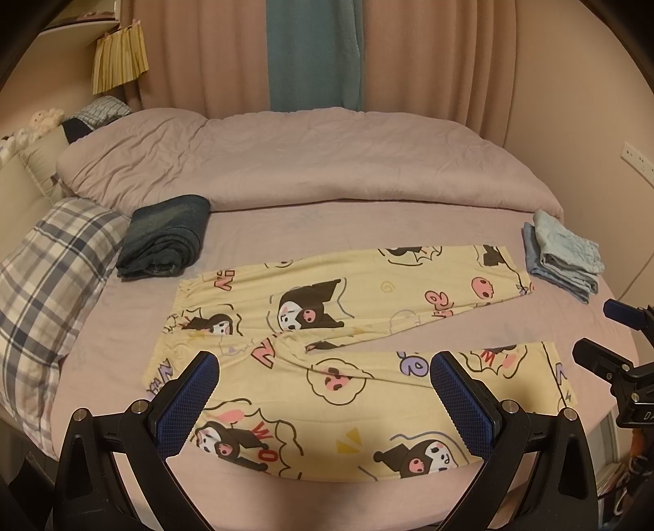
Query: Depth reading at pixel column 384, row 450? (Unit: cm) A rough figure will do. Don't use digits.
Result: Twenty-four centimetres
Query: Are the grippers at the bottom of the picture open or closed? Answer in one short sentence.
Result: The grippers are open.
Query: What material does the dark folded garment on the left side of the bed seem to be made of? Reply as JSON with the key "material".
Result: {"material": "denim"}
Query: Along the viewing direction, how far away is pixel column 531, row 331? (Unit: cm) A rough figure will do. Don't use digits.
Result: Thirty-four centimetres
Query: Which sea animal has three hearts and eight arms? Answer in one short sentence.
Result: The octopus has three hearts and eight arms.
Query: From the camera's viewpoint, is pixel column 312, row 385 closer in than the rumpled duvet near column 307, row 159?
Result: Yes
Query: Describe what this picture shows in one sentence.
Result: Black robot grippers reach over a bed with pink bedding, where yellow cartoon-print pants are spread out between folded clothes, with pillows to the left and curtains behind.
